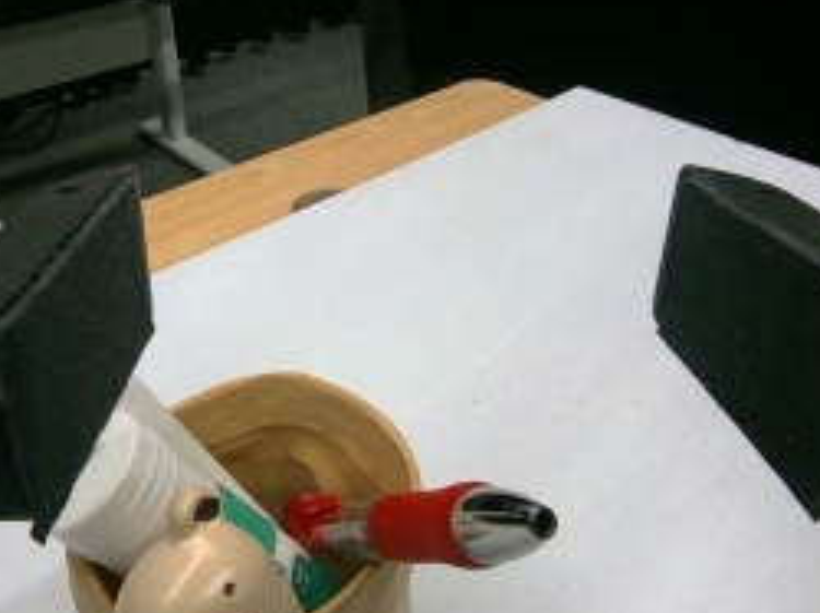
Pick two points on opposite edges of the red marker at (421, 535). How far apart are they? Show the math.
Real size ~ 1.1 cm
Opposite edges: (421, 493), (421, 562)
Size in pixels = 562 - 493 = 69 px
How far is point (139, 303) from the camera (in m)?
0.10
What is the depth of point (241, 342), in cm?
31.2
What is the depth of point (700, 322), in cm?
10.1
